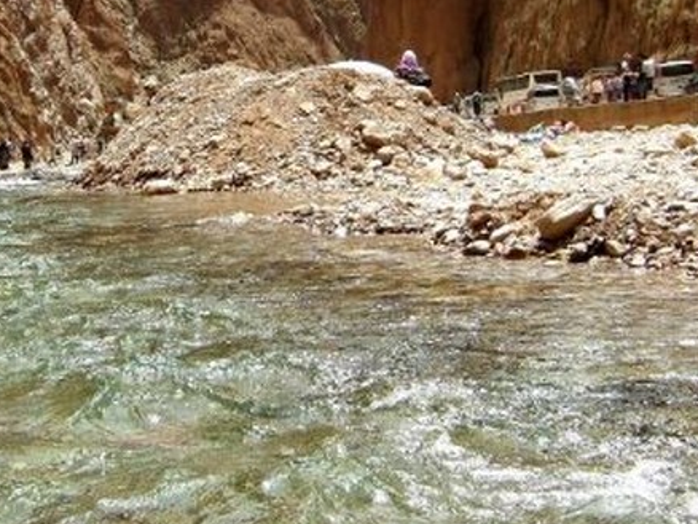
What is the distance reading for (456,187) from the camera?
16.5 m

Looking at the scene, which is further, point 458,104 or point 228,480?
point 458,104

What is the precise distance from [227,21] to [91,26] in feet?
44.7

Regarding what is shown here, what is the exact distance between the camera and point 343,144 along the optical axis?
20895 mm

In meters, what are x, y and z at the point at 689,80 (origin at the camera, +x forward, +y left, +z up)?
(30.78, -8.48, 4.59)

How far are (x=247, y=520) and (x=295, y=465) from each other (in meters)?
0.66

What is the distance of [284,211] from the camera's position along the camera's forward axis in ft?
55.4

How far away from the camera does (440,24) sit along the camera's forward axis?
162 feet

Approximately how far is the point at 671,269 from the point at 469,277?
1.63 metres

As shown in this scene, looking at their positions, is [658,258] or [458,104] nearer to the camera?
[658,258]

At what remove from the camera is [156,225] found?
53.8ft

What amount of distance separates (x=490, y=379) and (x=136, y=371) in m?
2.09

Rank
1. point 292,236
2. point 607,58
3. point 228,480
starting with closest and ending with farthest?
point 228,480 < point 292,236 < point 607,58

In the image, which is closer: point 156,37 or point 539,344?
point 539,344

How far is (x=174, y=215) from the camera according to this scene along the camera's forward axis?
17.7 m

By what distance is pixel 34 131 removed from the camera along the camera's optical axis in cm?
4843

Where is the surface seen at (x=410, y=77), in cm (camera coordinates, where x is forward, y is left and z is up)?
(2795, -142, 430)

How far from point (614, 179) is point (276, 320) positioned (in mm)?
5921

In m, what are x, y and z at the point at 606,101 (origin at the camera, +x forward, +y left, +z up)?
(31.29, -6.55, 4.15)

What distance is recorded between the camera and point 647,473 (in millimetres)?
5251

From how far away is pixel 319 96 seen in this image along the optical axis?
22346mm

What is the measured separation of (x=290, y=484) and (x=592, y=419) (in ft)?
5.35

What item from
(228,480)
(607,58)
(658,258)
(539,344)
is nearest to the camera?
(228,480)
